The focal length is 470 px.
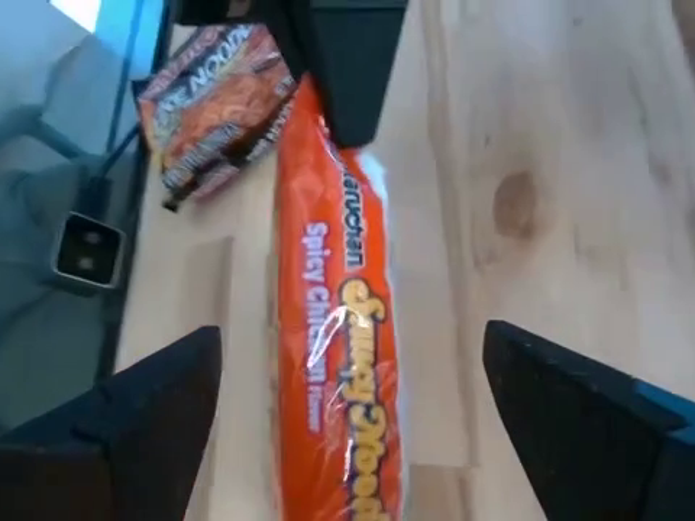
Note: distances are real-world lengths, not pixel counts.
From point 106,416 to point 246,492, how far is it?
182 mm

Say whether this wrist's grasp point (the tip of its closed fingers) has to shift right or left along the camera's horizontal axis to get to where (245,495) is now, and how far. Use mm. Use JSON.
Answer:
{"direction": "left", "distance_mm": 50}

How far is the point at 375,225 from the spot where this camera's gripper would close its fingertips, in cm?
3.2

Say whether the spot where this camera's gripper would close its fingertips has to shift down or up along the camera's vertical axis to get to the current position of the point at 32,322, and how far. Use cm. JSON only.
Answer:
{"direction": "down", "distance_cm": 6.3}

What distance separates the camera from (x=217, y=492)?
0.227 meters

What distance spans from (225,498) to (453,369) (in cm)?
12.9

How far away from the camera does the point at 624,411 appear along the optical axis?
6.7 cm

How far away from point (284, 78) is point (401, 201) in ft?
0.325

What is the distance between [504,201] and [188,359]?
0.158 meters

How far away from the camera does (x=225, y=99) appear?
0.268m

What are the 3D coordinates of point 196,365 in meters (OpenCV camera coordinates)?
(-0.028, 0.019, 0.085)

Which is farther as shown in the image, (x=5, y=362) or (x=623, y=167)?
(x=5, y=362)

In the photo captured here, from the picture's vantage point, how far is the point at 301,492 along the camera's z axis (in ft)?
0.344

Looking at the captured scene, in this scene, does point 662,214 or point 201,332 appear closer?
point 201,332

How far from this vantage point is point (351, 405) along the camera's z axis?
0.108 m

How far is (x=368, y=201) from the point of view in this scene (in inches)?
4.90

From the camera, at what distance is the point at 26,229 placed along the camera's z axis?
63.3 centimetres

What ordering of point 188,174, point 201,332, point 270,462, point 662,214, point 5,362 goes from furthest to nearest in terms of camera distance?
point 5,362
point 188,174
point 270,462
point 662,214
point 201,332

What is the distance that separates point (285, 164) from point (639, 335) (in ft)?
0.429

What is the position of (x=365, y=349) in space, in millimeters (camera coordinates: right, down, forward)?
(4, 21, 112)

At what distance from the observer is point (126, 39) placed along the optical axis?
93.80 inches

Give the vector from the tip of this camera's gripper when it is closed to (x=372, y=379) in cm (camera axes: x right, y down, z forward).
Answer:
(0.4, 0.9, 0.1)

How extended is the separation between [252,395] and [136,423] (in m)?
0.178

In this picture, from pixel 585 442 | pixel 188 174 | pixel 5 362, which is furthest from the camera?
pixel 5 362

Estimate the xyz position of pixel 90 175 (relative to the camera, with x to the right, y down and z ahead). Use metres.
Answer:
(-0.182, -0.060, 0.317)

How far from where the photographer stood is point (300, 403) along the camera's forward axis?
107 millimetres

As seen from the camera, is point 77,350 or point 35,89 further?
point 35,89
